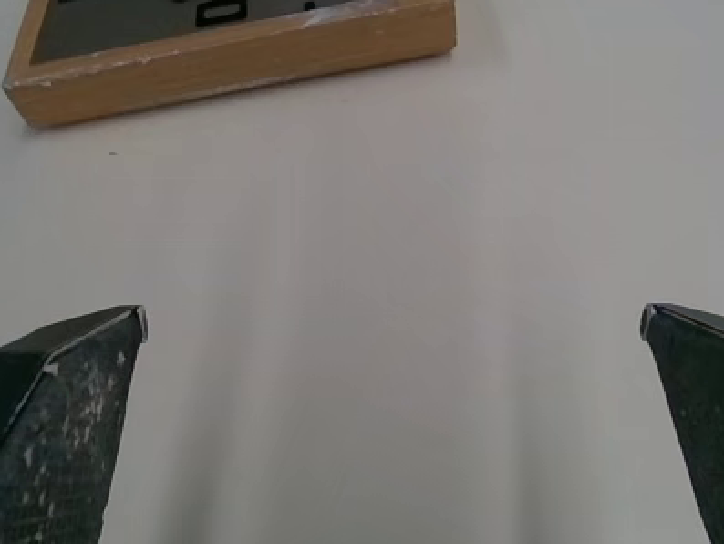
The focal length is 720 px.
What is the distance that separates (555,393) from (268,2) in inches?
6.53

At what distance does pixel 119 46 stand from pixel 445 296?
0.487 ft

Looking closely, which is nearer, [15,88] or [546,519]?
[546,519]

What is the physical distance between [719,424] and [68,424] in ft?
0.24

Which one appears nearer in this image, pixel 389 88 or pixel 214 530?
pixel 214 530

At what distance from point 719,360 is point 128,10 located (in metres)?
0.24

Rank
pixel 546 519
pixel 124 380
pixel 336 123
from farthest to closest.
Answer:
pixel 336 123 → pixel 546 519 → pixel 124 380

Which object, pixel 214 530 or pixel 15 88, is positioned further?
pixel 15 88

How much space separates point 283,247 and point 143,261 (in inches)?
1.75

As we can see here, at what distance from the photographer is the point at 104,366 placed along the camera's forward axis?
88 mm

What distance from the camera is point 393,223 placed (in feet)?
0.71

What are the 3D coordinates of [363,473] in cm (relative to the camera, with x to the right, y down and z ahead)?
(0.0, 4.9, 17.5)

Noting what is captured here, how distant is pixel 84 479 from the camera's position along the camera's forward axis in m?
0.08

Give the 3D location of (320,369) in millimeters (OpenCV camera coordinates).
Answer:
(-11, 26, 193)

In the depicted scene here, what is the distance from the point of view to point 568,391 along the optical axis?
0.586 ft

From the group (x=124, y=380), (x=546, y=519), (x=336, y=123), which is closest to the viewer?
(x=124, y=380)

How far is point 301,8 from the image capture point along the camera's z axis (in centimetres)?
24.7

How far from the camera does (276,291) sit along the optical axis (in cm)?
20.9

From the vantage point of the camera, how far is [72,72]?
244mm

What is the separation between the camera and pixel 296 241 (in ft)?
0.71

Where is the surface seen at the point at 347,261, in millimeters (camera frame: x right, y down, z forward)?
(-4, -3, 211)

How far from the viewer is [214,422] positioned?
0.617 ft

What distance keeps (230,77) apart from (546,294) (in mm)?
135
